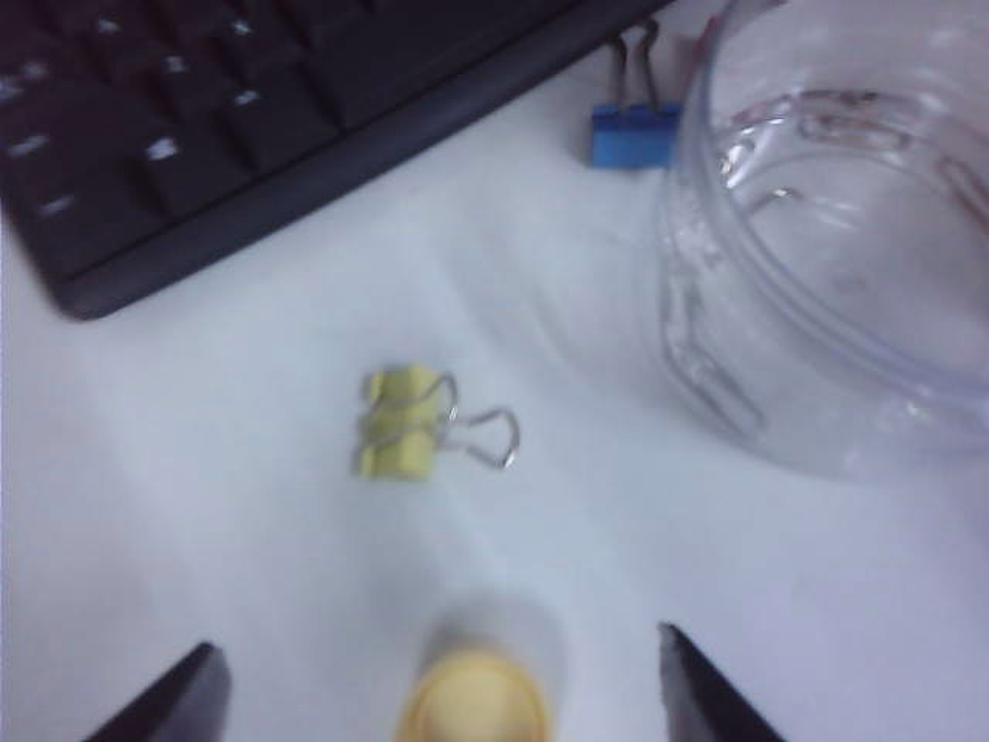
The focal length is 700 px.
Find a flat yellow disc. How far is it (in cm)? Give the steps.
Pixel: (475, 705)
Edges: (411, 694), (541, 694)
Span in the image = 541 - 411 = 130 px
True span: about 2.7 cm
Depth = focal length * true span / span in the image = 700 * 2.7 / 130 = 14.5 cm
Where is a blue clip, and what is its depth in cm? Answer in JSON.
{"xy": [631, 133], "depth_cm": 18.7}
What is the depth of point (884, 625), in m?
0.156
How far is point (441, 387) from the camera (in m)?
0.177
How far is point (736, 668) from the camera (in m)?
0.155
